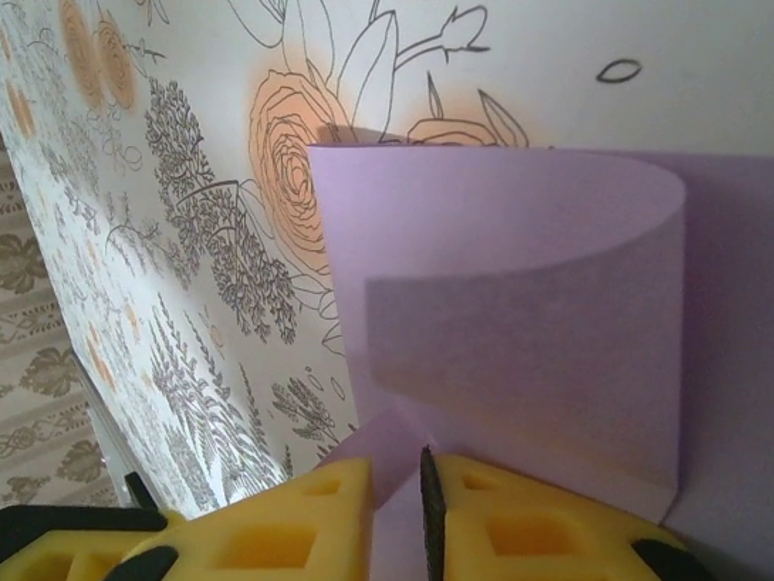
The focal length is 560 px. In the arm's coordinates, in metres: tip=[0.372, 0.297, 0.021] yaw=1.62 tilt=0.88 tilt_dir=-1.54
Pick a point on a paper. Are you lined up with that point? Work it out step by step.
Paper: pixel (509, 277)
Spot straight below the gripper: (410, 475)
Offset right in the image ≈ 0.014 m
Offset up in the image ≈ 0.040 m
Image right, in the arm's axes = (cos(yaw), sin(yaw)) = (cos(1.62), sin(1.62)) = (-0.049, 0.999)
Image up, in the arm's axes = (-sin(yaw), cos(yaw)) = (-0.999, -0.049)
Move = offset right * image right + offset up * image up = 0.014 * (-0.049, 0.999) + 0.040 * (-0.999, -0.049) = (-0.041, 0.012) m
New position = tip + move = (0.372, 0.297) + (-0.041, 0.012) = (0.331, 0.309) m
Distance to move = sqrt((-0.041)^2 + 0.012^2) = 0.043 m
Lined up (within 0.02 m)? 0.043 >= 0.02, so no
